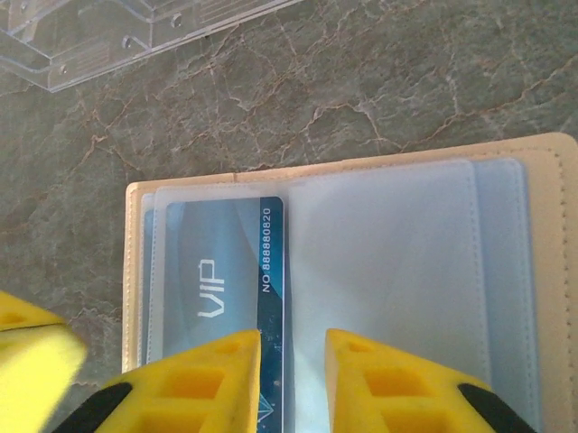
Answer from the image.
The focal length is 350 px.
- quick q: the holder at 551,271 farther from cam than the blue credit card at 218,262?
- no
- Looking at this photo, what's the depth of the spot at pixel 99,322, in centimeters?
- approx. 17.6 centimeters
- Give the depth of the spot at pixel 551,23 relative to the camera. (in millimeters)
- approx. 88 millimeters
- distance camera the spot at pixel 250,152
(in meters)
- approx. 0.134 meters
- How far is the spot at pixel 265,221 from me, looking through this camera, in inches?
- approx. 4.6 inches
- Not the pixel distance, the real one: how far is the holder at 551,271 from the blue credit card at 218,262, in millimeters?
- approx. 99 millimeters
